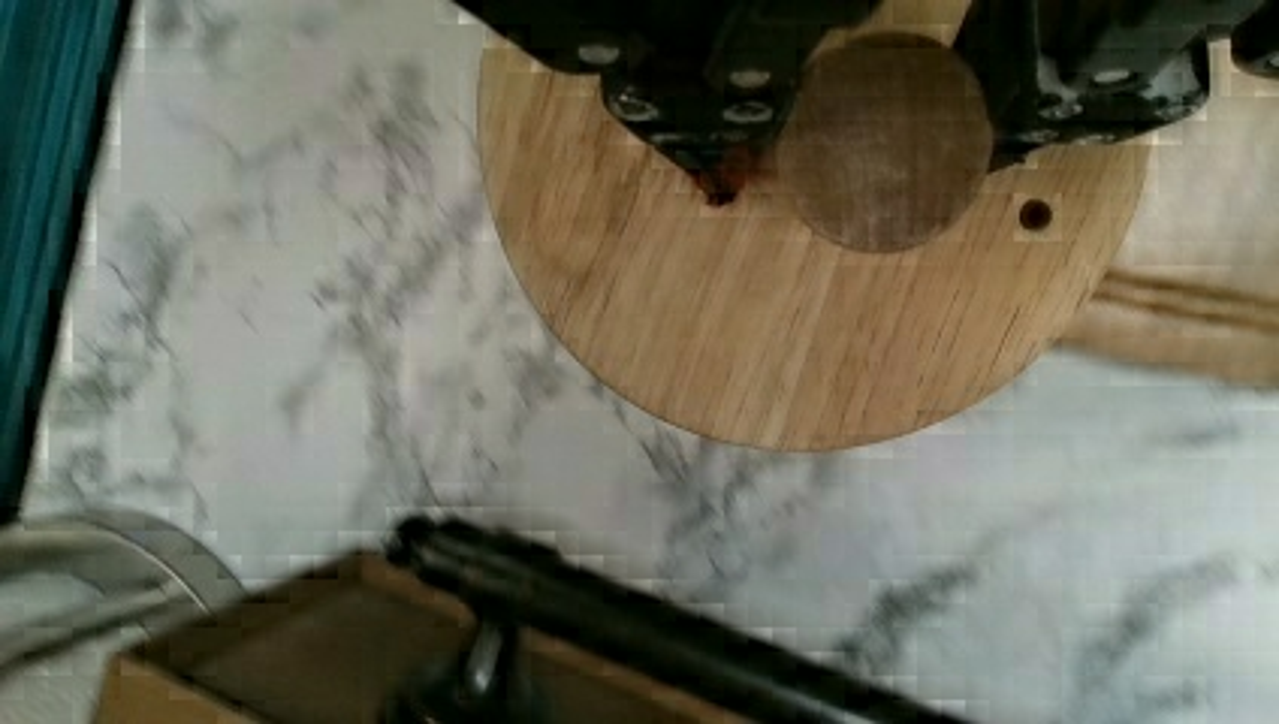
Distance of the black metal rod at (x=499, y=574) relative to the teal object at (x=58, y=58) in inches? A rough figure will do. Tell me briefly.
Around 13 in, point to point.
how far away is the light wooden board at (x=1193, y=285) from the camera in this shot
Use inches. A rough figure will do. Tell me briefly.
About 11 in.
